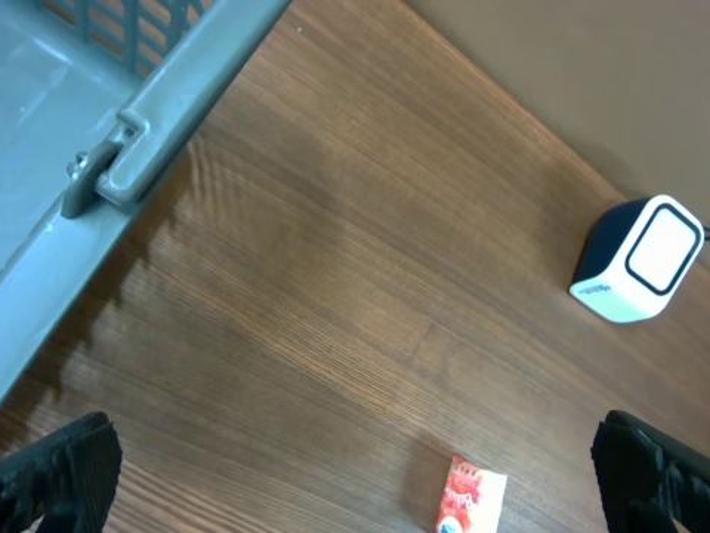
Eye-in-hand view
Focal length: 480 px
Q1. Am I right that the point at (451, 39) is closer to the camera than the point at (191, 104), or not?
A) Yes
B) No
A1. B

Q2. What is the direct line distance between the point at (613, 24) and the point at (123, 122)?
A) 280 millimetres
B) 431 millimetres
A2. B

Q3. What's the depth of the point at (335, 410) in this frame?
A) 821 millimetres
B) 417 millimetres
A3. B

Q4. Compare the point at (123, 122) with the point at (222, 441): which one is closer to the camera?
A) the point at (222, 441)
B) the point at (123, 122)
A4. B

